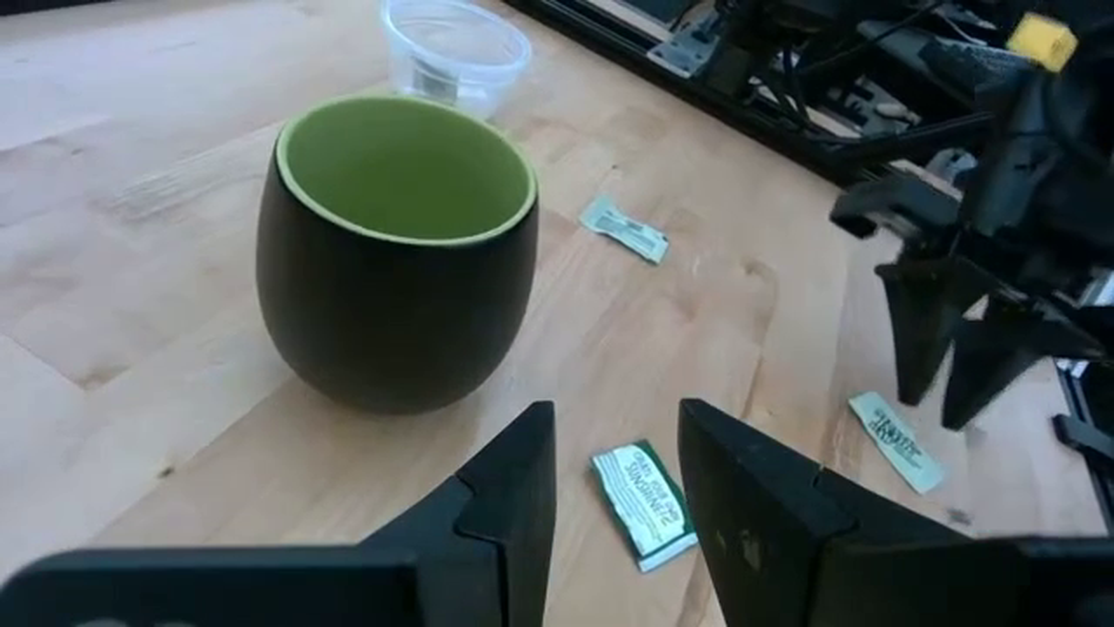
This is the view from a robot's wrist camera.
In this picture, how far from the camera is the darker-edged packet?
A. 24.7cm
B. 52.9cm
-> A
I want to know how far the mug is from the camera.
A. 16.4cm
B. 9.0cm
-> A
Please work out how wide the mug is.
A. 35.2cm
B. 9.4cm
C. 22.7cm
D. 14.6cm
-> B
